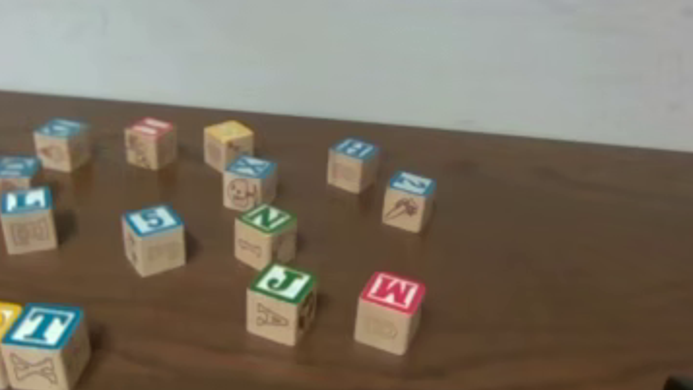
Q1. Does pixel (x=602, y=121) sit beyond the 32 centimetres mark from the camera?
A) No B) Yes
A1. B

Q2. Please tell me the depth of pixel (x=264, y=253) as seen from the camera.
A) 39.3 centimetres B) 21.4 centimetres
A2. A

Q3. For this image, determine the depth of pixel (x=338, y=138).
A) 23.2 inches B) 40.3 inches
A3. A

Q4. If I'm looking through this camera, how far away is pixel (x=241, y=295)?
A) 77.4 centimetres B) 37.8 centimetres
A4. B

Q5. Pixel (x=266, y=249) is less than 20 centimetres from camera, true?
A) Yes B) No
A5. B

